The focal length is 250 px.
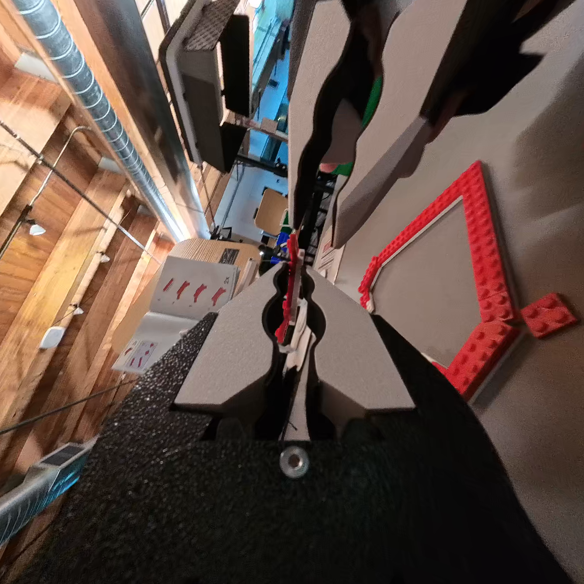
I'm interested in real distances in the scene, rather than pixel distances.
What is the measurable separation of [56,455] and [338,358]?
503.5 cm

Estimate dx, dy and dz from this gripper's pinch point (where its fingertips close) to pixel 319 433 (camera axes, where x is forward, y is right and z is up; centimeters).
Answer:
(13.8, 3.2, -18.3)

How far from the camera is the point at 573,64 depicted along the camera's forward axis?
0.140 meters

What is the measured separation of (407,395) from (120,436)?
0.237 feet

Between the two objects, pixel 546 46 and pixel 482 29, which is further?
pixel 546 46

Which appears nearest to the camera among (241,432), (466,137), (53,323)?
(241,432)

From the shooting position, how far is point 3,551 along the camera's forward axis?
3.434 meters

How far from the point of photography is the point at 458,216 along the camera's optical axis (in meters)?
0.192

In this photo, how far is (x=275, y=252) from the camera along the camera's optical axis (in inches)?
80.06

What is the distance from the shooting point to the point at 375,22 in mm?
116

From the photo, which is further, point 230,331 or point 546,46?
point 546,46

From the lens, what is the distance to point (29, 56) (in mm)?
2092

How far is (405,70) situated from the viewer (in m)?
0.094

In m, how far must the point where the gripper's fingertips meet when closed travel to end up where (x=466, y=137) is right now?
0.201

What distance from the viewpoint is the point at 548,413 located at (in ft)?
0.334

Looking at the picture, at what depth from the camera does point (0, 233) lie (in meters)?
2.367

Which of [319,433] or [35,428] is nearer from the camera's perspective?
[319,433]

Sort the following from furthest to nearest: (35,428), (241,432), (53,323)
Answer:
(35,428)
(53,323)
(241,432)

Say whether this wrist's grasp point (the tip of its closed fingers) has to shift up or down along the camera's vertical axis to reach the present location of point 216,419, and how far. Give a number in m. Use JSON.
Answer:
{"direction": "down", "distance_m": 0.047}

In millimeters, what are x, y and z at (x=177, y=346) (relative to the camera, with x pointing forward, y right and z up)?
(81, -38, -18)

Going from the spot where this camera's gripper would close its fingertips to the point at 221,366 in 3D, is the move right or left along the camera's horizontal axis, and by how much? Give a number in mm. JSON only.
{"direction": "left", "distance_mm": 22}

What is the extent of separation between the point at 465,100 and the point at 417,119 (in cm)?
3.6

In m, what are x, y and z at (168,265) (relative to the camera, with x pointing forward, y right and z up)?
(0.536, -0.270, 0.057)

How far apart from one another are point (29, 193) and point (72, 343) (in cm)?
240.4

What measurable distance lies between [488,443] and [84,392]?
5469 millimetres

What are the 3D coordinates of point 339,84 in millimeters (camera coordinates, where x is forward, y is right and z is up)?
(120, 23, 101)

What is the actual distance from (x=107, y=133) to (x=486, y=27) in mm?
3125
